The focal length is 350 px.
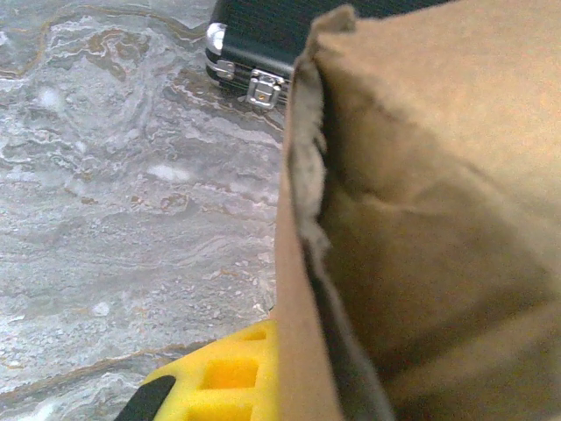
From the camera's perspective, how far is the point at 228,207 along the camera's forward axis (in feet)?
0.935

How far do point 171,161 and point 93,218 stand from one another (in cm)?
7.4

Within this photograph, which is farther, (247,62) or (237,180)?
(237,180)

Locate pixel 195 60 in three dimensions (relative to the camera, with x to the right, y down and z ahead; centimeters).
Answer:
(-8.0, -13.6, 30.7)

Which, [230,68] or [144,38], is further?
[144,38]

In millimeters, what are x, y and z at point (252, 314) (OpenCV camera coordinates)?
(-25, 81, 271)

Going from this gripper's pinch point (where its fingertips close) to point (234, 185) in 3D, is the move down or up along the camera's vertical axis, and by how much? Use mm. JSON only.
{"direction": "up", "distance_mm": 56}

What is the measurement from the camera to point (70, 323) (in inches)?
9.55

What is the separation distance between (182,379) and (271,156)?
0.253 metres

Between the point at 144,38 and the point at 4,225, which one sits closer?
the point at 4,225

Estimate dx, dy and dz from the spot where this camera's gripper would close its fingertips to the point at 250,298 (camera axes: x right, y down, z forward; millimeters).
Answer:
(-29, 34, 180)

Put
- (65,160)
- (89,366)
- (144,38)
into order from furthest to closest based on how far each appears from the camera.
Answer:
(144,38) → (65,160) → (89,366)

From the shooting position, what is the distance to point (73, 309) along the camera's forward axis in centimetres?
24.5

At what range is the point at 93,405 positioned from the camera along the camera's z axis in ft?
0.771

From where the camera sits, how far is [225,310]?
0.267m

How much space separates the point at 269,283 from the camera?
0.918 ft

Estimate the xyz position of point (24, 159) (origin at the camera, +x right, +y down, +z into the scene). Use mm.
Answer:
(-199, -40, 259)

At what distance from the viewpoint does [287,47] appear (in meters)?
0.255

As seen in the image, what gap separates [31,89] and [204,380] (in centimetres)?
30.8

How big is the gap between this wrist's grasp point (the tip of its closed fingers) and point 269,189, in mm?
210

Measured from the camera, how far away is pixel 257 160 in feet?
0.982

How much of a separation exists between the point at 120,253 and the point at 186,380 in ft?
0.737

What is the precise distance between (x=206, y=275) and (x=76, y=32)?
235 millimetres

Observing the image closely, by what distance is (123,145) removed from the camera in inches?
10.92

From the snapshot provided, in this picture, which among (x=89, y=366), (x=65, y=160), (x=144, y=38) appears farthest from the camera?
(x=144, y=38)

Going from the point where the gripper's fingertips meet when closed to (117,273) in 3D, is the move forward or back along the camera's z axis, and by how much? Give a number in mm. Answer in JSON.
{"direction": "forward", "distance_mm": 163}

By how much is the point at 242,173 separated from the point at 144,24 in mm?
162
